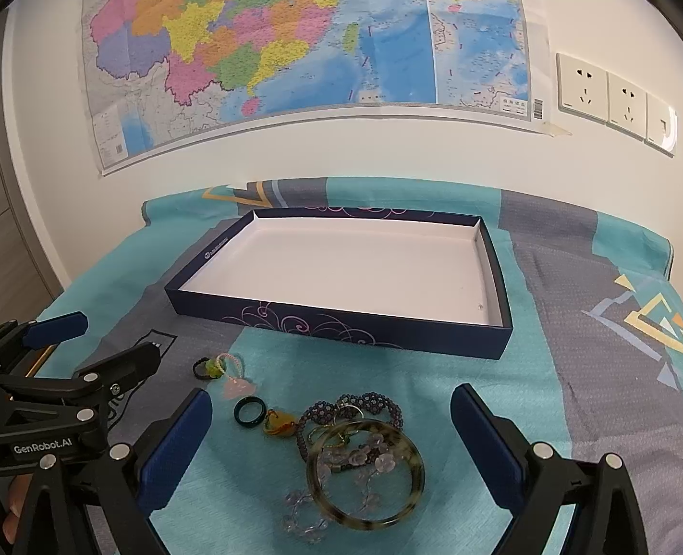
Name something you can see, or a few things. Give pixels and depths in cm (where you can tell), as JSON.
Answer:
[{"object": "dark ring", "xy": [249, 411]}, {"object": "shallow dark-blue box", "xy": [343, 323], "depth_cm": 20.5}, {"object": "amber pendant", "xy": [279, 425], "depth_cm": 15.3}, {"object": "green-and-black ring", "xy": [207, 368]}, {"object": "mottled bangle", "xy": [365, 475]}, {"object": "pink charm", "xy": [238, 387], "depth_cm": 18.8}]

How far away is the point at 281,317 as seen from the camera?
0.219 m

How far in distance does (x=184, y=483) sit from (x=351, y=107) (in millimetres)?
453

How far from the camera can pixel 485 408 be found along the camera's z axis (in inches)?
3.30

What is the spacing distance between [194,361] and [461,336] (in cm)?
20.4

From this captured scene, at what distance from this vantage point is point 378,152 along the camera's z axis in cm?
39.9

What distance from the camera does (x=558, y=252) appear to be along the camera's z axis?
0.286 m

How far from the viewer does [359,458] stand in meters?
0.134

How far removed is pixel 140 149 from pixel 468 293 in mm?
673

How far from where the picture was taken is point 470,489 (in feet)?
0.377

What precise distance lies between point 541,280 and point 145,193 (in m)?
0.752

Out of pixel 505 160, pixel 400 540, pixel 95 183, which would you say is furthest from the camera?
pixel 95 183

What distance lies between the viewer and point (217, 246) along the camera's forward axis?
1.068 feet

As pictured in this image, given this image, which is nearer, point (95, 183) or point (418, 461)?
point (418, 461)

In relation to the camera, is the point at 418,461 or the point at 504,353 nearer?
the point at 418,461

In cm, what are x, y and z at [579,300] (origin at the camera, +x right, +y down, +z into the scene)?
(23.8, 1.5, 22.3)

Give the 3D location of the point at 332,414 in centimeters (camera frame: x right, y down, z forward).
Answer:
(-0.5, 8.1, 16.1)

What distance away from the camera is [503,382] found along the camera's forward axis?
0.554 feet
